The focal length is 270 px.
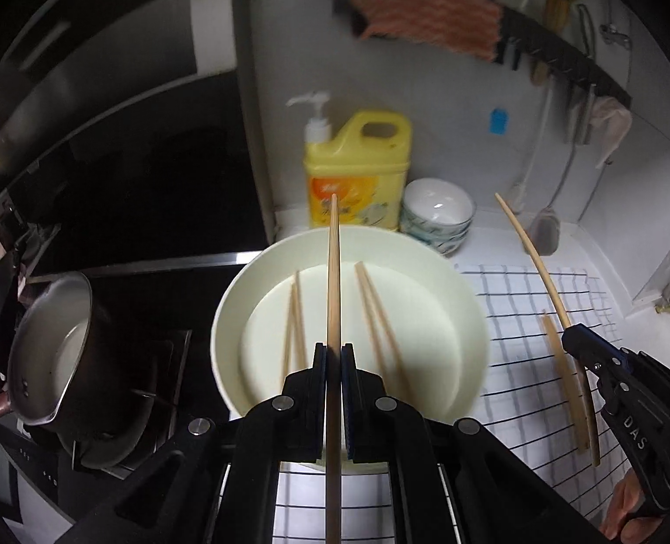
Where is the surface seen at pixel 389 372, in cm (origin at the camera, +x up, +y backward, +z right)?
(-11.0, -27.5, 6.0)

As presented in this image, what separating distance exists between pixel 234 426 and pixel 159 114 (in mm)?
351

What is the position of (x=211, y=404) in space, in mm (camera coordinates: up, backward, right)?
(-156, -267, -147)

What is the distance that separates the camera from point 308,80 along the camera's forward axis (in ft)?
1.001

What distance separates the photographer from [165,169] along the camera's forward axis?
29.8 centimetres

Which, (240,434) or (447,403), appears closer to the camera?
(240,434)

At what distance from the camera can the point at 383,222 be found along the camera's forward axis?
0.395m

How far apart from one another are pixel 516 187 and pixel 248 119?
48.5 cm

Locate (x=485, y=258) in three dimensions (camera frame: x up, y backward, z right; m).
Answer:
(0.027, -0.436, 0.275)

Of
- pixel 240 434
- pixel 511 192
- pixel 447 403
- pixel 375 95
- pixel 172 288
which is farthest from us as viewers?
pixel 511 192

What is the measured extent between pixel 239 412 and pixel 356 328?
169mm

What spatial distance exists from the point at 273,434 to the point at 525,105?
53.2cm

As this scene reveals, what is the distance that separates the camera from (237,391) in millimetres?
236

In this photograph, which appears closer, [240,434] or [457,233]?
[240,434]

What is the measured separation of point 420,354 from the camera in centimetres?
29.1

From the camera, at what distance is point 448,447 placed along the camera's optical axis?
0.202ft

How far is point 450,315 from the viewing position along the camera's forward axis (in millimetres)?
316

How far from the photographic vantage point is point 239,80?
0.765ft

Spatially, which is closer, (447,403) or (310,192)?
(447,403)

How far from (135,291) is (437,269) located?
1.611 feet

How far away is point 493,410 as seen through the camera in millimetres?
254

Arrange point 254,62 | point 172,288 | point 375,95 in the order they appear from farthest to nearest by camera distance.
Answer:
point 172,288
point 375,95
point 254,62

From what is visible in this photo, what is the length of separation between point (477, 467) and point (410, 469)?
0.061ft
